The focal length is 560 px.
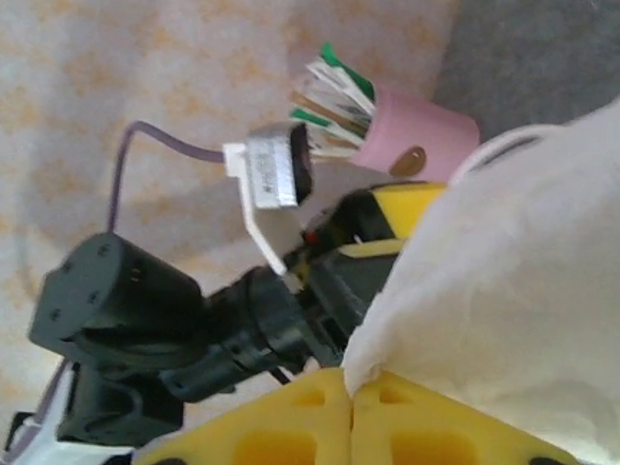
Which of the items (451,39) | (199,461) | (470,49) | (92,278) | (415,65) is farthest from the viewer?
(415,65)

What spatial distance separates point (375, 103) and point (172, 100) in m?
0.285

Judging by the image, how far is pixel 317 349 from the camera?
28.3cm

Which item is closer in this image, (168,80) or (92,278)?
(92,278)

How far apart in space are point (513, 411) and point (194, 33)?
2.353ft

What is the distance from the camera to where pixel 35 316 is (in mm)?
298

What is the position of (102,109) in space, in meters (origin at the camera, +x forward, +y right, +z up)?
(0.727, -0.265, 0.159)

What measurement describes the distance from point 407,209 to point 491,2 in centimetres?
52.2

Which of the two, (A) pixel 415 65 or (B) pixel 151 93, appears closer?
(B) pixel 151 93

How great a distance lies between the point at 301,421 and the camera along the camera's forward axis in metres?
0.075

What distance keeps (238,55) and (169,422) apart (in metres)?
0.545

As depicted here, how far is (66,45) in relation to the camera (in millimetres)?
695

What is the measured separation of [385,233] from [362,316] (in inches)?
4.68

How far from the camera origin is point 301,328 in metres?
0.284

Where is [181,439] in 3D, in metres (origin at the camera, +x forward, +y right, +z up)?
(0.071, -0.015, -0.025)

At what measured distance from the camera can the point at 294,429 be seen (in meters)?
0.073

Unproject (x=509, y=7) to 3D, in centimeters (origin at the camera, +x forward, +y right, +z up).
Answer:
(69.1, 26.0, 29.4)

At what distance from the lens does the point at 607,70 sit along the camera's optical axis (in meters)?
0.528

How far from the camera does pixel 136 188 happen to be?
30.12 inches

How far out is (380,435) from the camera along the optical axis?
7.0cm

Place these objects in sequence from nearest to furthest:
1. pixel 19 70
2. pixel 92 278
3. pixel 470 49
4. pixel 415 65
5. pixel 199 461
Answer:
1. pixel 199 461
2. pixel 92 278
3. pixel 19 70
4. pixel 470 49
5. pixel 415 65

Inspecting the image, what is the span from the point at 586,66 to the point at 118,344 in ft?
1.708

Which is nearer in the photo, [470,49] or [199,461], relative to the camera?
[199,461]
